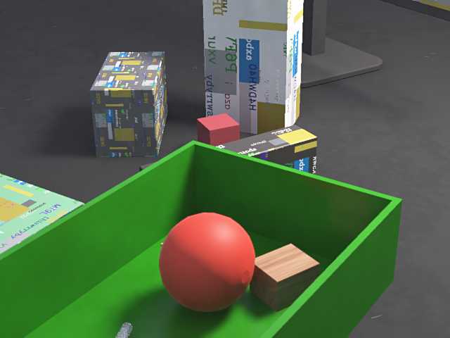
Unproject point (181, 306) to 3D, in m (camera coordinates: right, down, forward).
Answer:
(-0.034, 0.106, 0.567)

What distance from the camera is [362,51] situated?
3.709 feet

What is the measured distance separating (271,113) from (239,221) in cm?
21.1

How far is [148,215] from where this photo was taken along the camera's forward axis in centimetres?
62.8

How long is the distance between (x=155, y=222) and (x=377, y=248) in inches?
7.80

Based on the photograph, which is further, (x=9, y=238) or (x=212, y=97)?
(x=212, y=97)

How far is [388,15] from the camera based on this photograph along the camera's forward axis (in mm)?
1311

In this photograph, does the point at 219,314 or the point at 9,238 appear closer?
the point at 219,314

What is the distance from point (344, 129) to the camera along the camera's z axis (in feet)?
2.85

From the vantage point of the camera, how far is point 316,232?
0.62 metres

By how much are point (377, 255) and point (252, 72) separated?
0.34m

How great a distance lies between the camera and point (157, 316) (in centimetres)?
55.6

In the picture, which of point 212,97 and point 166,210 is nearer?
point 166,210

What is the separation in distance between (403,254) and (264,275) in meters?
0.14

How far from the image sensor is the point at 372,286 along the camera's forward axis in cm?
55.6

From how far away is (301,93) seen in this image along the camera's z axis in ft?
3.20

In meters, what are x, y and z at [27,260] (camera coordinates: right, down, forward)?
(-0.140, 0.065, 0.520)
